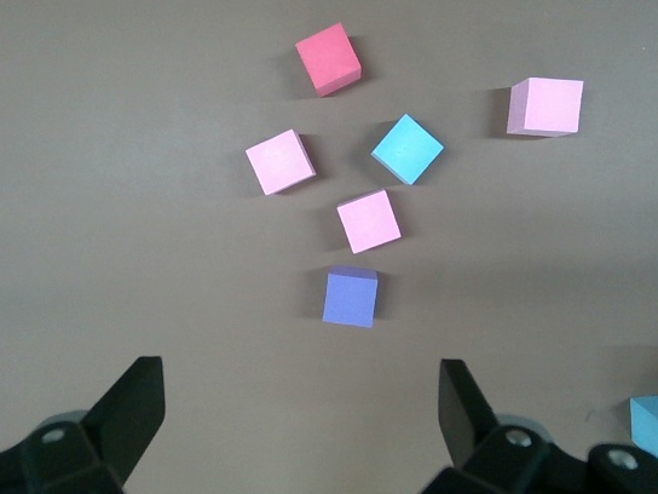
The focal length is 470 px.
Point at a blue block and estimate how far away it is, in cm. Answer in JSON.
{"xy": [408, 149], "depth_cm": 55.6}
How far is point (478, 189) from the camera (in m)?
0.61
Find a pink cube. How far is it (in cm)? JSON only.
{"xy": [546, 105], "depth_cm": 54.3}
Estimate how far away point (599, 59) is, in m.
0.59
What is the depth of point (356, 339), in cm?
63.7
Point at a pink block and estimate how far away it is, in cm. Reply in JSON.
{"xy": [328, 55], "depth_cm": 55.3}
